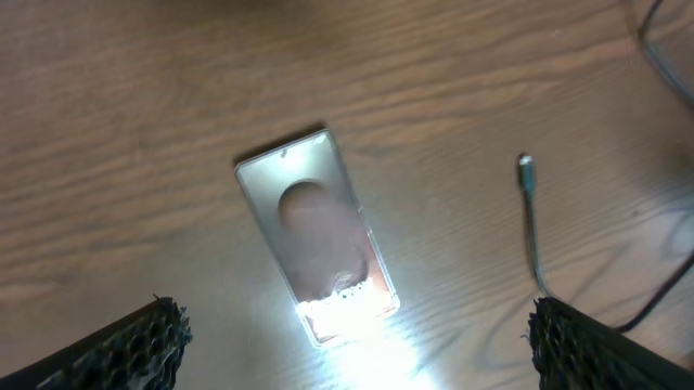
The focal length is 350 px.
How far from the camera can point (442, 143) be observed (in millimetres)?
302

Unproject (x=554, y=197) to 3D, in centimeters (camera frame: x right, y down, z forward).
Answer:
(19.5, 0.2, 33.4)

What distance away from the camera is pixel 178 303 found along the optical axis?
0.890ft

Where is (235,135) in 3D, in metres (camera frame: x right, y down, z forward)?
(-0.086, -0.045, 0.265)

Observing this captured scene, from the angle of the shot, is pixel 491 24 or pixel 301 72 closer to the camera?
pixel 301 72

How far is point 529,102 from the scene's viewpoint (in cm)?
31.6

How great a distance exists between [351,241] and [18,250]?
0.238 m

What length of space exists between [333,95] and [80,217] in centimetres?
20.4

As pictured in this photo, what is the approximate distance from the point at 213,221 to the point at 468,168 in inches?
8.59

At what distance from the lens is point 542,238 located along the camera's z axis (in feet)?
1.106

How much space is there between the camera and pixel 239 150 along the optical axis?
267 mm

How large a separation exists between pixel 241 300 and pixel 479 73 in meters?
0.275

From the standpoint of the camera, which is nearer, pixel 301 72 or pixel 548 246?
pixel 301 72

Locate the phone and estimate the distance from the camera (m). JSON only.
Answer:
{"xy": [318, 234], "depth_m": 0.288}

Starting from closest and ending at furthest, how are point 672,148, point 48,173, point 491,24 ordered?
point 48,173 < point 491,24 < point 672,148

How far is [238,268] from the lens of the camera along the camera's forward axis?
0.912ft

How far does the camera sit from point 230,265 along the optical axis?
276 millimetres

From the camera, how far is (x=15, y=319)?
0.248m
